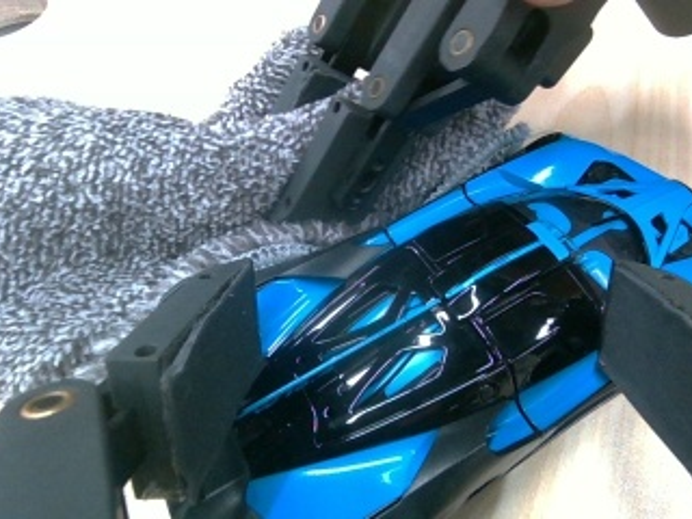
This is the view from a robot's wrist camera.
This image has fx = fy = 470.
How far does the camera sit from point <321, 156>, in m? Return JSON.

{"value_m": 0.113}

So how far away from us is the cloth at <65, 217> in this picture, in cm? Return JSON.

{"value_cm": 10.1}

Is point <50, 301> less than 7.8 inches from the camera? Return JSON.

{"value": true}

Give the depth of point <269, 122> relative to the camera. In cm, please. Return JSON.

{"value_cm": 11.8}

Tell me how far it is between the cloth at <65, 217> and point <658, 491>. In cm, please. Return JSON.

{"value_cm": 14.5}

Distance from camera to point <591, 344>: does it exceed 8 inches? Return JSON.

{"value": false}

